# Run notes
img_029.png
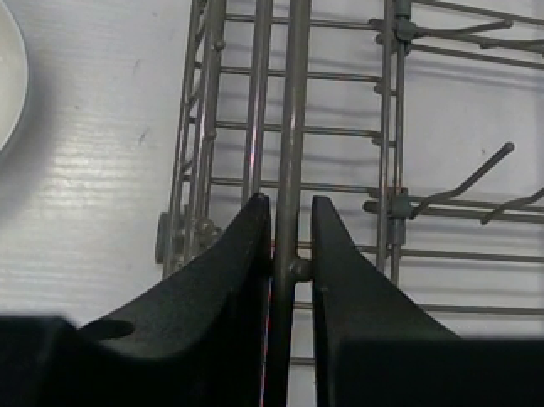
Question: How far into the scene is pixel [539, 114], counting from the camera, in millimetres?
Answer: 402 millimetres.

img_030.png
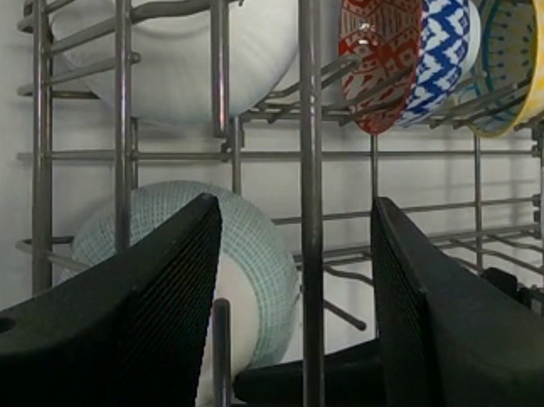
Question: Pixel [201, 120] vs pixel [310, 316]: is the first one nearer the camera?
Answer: No.

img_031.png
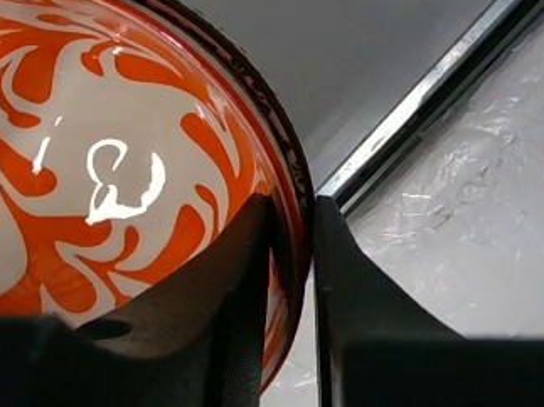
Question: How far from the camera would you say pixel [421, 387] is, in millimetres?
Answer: 33 millimetres.

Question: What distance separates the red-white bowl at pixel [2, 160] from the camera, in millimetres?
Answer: 162 millimetres.

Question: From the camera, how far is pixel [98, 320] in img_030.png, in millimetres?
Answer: 81 millimetres.

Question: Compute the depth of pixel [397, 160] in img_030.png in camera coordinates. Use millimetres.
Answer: 480 millimetres.

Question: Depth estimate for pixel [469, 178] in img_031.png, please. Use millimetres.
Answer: 200 millimetres.

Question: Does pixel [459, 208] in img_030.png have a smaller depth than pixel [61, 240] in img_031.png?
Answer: No.

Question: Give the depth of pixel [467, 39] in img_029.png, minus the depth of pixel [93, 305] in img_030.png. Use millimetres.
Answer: 302 millimetres.

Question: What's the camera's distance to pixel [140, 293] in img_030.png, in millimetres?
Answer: 92 millimetres.

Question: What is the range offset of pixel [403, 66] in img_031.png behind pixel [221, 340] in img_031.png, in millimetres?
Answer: 112 millimetres.

